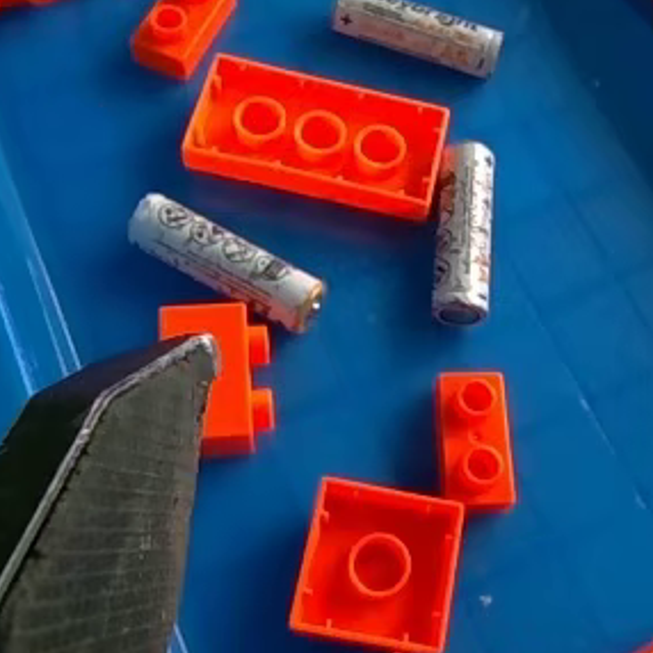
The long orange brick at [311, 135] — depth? 21.2cm.
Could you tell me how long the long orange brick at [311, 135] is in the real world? 5.7cm.
